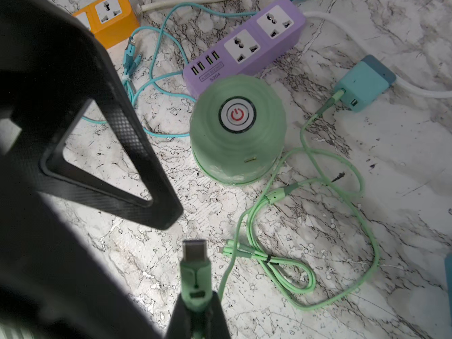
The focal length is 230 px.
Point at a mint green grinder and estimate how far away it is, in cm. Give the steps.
Pixel: (238, 128)
Edges: (189, 130), (286, 130)
Span in the image = 286 - 189 = 97 px
Actual span: about 7.8 cm
Distance from the camera = focal length * actual span / span in the image = 230 * 7.8 / 97 = 18.5 cm
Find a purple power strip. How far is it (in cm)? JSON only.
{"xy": [247, 47], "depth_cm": 28.4}
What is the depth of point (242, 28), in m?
0.289
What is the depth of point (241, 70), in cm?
28.0
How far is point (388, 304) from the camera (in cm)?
23.8
